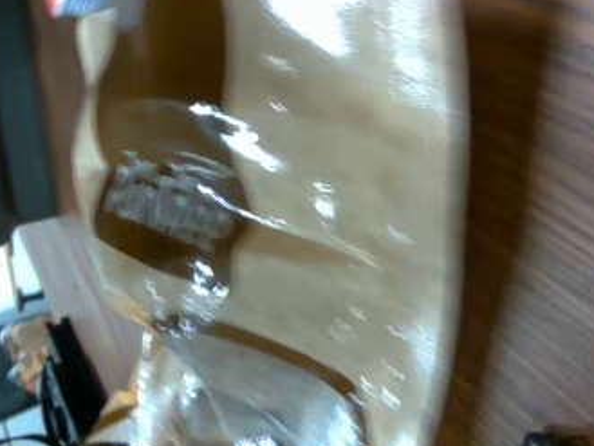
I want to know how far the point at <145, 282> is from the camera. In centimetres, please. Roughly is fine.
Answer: 15 centimetres.
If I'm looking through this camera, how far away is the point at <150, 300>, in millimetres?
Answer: Roughly 147 millimetres from the viewpoint.
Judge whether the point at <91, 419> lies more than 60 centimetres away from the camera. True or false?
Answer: false
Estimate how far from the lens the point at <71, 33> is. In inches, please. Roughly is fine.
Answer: That's 11 inches.
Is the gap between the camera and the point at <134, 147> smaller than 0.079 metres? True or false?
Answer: false
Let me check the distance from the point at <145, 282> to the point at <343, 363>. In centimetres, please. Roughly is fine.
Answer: They're about 6 centimetres apart.
